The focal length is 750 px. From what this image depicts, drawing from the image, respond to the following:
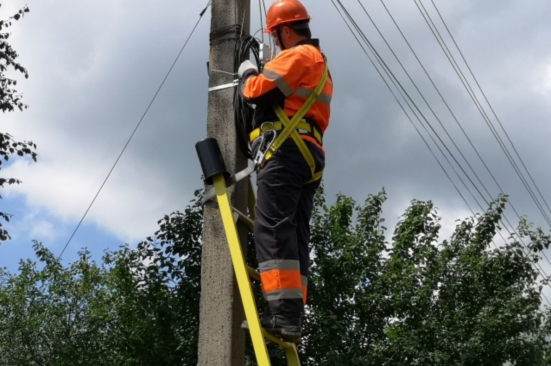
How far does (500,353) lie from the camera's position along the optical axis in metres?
16.7

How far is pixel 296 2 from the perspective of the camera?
13.7ft

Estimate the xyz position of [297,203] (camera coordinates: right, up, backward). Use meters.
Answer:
(0.11, -0.11, -3.87)

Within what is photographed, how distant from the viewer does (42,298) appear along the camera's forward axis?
93.9 ft

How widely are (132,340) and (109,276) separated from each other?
31.0 feet

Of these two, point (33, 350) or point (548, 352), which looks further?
point (33, 350)

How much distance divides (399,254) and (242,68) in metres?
15.1

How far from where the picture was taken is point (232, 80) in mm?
4340

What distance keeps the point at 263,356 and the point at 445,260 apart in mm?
15495

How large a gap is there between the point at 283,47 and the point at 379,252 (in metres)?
14.6

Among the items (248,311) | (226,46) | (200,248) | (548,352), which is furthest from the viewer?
(548,352)

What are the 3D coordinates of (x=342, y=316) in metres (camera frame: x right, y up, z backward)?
(1.52, -3.04, -16.97)

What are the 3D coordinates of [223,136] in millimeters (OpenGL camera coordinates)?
(-294, 266, -4246)

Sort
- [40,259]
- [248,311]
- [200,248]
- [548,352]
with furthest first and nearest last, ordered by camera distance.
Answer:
[40,259]
[548,352]
[200,248]
[248,311]

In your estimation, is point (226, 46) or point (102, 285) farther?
point (102, 285)

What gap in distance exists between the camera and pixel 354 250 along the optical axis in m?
17.4

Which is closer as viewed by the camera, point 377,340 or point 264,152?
point 264,152

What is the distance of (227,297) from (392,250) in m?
15.1

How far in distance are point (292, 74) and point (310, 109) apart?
25cm

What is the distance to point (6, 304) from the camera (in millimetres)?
28749

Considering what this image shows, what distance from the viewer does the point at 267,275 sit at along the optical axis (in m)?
3.63

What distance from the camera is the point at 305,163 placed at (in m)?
3.87

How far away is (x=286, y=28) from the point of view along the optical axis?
13.6 ft
